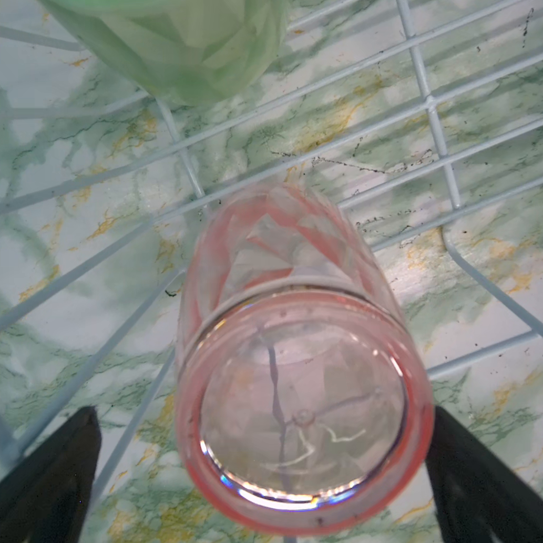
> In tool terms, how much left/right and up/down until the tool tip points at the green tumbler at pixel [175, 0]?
left by 1.6 cm; up by 9.3 cm
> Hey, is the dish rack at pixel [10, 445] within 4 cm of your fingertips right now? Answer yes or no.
no
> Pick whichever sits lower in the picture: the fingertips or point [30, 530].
point [30, 530]
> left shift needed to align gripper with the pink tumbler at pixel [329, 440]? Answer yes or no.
no
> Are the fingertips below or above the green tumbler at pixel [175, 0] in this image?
below
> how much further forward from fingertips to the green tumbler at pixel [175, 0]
roughly 2.0 cm
